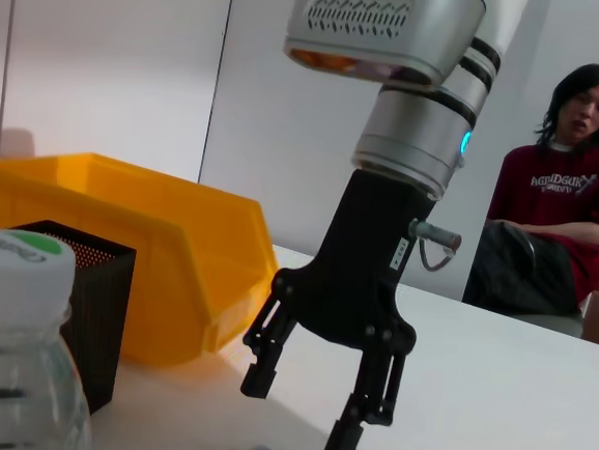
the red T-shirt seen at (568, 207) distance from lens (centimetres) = 228.4
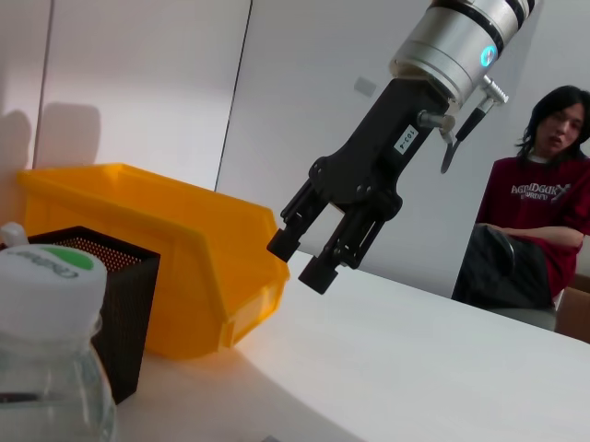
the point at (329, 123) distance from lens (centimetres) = 84.1
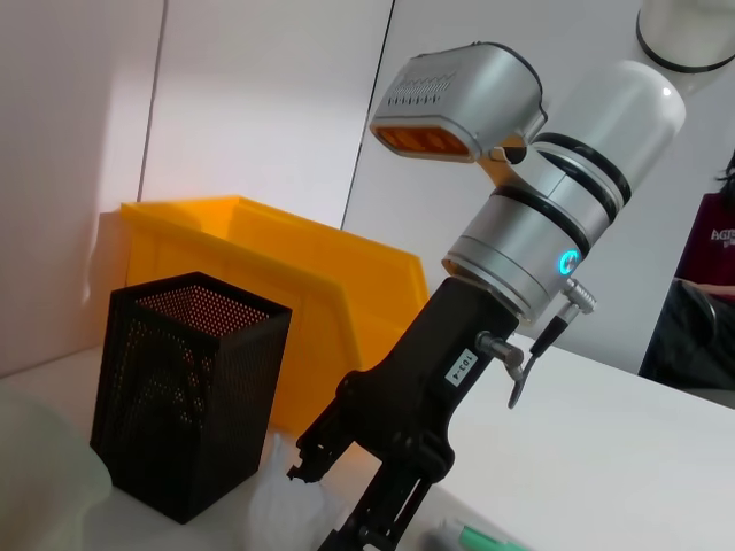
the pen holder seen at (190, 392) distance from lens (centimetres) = 35.6
